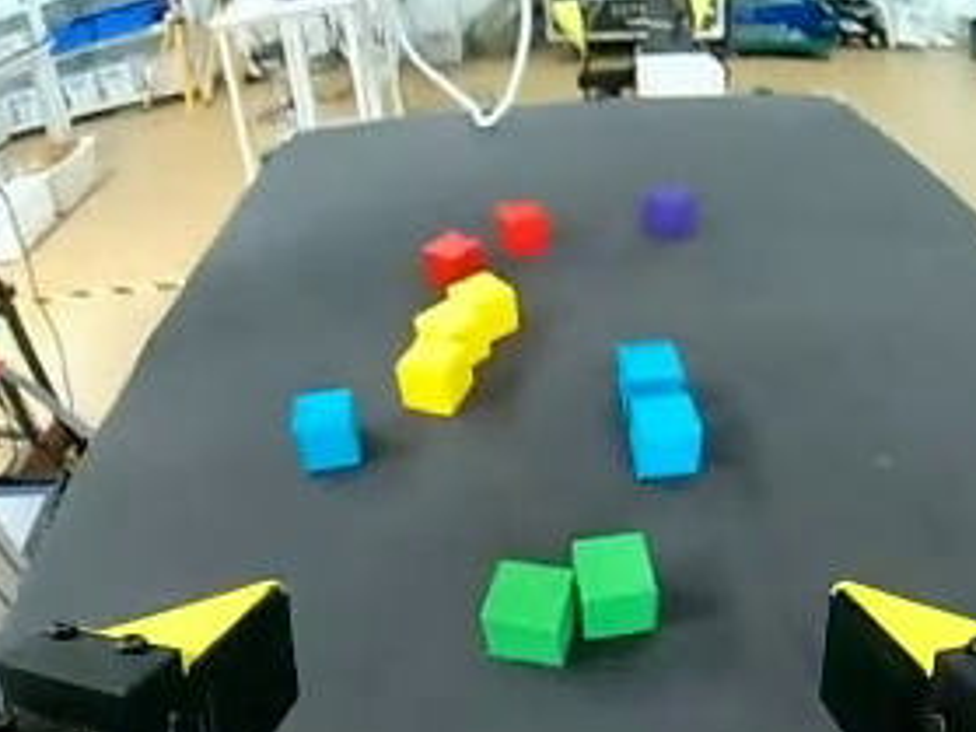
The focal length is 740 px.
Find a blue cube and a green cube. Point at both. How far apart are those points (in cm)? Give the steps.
Blue cube: at (659, 422), depth: about 35.2 cm
Green cube: at (613, 569), depth: about 28.0 cm
Gap across the image: about 5.6 cm
Depth gap = 35.2 - 28.0 = 7.2 cm
Distance = sqrt(gap across the image^2 + depth gap^2) = sqrt(5.6^2 + 7.2^2) = 9.1 cm
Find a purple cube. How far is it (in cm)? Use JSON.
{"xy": [669, 211], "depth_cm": 55.4}
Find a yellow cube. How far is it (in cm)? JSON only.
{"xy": [435, 376], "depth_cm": 39.3}
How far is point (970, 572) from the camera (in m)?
0.295
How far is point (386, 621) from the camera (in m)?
0.293
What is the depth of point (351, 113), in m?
3.313
